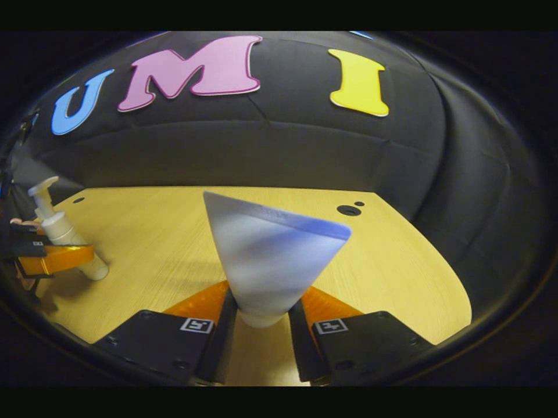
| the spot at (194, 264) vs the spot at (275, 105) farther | the spot at (275, 105) |
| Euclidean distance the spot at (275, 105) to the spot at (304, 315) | 17.4 in |
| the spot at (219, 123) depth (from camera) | 14.5 in |
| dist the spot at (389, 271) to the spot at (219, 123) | 19.6 in |
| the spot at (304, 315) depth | 3.4 in |
